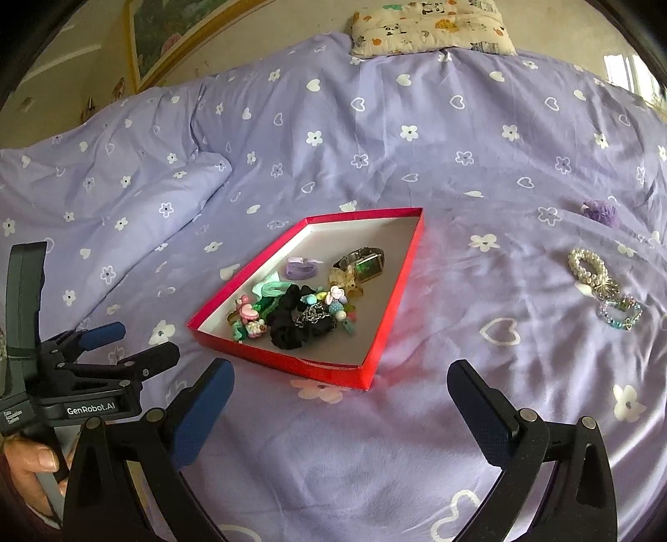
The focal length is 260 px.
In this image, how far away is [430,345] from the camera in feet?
0.612

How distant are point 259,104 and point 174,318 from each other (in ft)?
2.097

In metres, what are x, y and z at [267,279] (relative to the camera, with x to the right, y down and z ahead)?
(-0.083, -0.008, 0.293)

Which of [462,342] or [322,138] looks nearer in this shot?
[462,342]

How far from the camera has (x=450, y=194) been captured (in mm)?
397

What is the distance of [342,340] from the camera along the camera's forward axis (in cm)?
21.5

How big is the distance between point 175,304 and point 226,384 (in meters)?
0.315

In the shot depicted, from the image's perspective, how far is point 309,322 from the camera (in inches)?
8.59

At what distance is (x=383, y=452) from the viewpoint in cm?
11.4

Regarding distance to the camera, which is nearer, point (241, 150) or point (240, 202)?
point (240, 202)

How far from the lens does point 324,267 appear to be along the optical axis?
0.334m

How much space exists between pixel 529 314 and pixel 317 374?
0.191 meters

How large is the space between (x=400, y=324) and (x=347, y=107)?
55.2cm

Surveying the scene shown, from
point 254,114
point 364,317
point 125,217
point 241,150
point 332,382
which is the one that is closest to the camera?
point 332,382

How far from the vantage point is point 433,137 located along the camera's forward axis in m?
0.488

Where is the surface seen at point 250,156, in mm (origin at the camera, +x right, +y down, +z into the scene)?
(-272, -399, 688)

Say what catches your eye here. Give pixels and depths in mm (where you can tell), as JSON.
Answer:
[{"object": "red tray", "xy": [334, 373], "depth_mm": 165}, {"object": "blue bracelet", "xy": [621, 315]}, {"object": "pearl bracelet", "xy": [588, 265]}, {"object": "watch", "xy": [367, 263], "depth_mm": 277}]

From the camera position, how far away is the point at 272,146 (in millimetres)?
635
